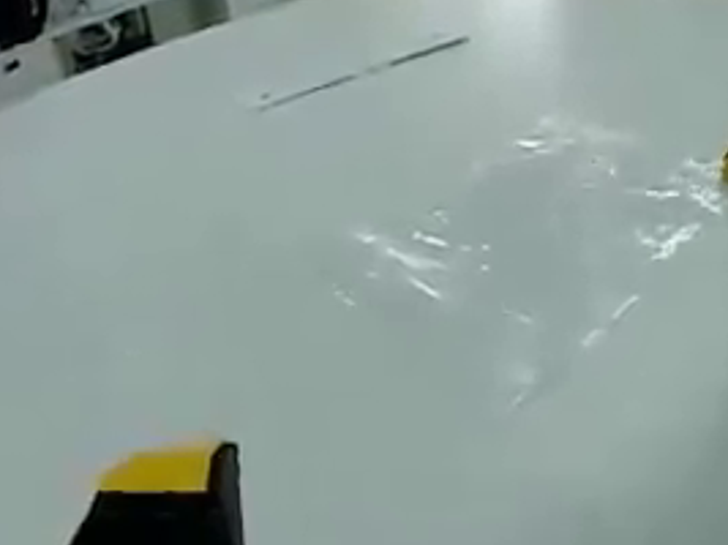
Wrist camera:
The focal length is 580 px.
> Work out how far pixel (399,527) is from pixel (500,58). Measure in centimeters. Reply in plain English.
I'd say 56 cm.
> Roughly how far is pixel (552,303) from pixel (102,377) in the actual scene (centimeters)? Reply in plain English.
It comes to 26 cm.
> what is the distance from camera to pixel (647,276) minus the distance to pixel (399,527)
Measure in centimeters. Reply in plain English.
Depth difference is 7 cm.
